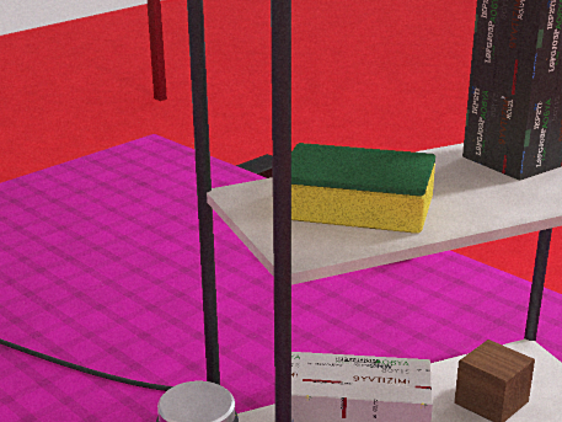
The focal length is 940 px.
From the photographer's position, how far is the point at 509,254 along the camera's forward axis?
280.3cm

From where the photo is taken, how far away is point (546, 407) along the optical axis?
0.892 m

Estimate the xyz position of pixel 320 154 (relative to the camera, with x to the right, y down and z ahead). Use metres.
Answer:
(0.031, -0.044, 0.745)

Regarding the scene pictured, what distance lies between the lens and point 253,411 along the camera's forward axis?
0.887 m

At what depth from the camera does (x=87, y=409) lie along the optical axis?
0.904 meters

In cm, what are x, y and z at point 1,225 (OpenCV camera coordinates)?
(-38.8, 2.0, 128.4)

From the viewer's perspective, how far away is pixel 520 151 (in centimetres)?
77.7

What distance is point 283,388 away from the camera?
673 mm

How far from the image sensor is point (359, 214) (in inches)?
27.64

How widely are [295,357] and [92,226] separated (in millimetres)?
523

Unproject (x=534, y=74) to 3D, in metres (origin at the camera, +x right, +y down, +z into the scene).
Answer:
(0.197, -0.106, 0.748)

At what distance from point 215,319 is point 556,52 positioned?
1.172 ft

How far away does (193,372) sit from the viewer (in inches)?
37.86

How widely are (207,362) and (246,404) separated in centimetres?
9.3

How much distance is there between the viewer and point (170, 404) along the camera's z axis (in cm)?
75.7
